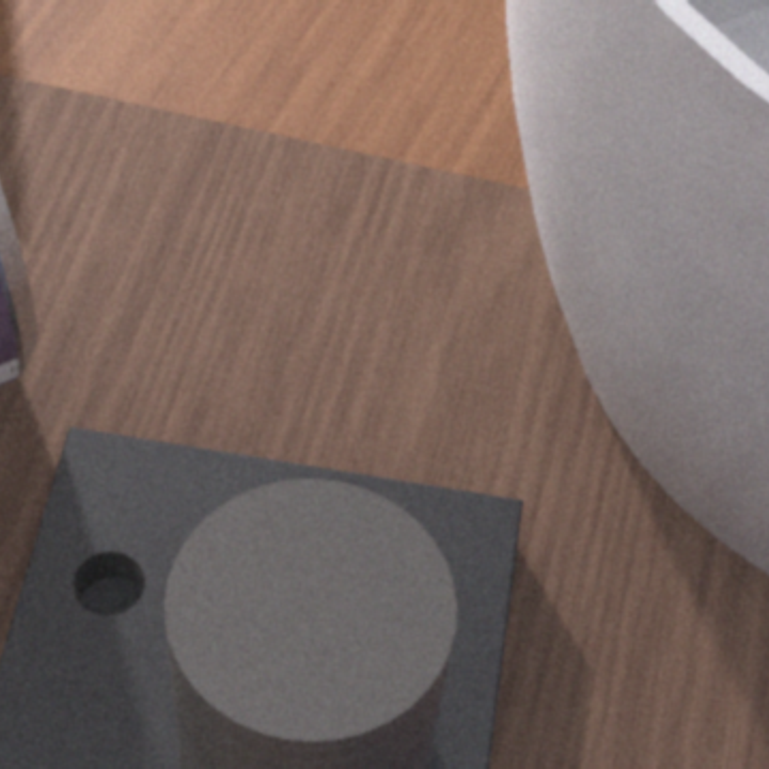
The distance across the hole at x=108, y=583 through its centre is 1 centimetre.
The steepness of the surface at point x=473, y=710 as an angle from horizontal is 0 degrees.
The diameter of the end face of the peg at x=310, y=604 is 4 centimetres.
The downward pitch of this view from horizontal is 56 degrees.
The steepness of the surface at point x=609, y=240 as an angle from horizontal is 82 degrees.
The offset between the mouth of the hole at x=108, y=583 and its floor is 1 centimetre.
